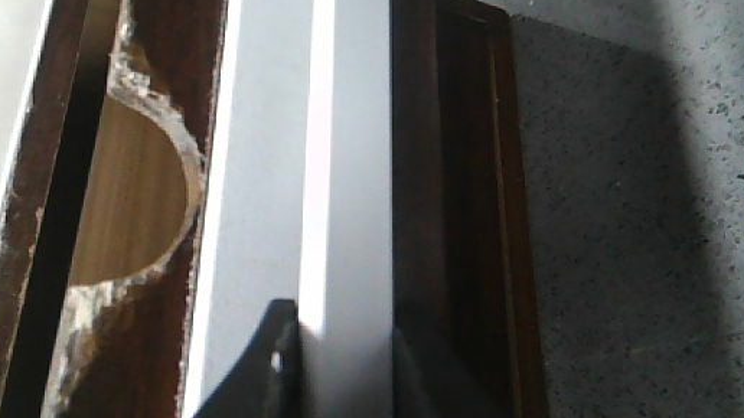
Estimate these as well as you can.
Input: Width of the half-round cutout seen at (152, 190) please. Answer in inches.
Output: 0.7 inches.
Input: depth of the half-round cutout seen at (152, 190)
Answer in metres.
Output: 0.132 metres.
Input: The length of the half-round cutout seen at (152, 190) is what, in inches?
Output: 1.2 inches.
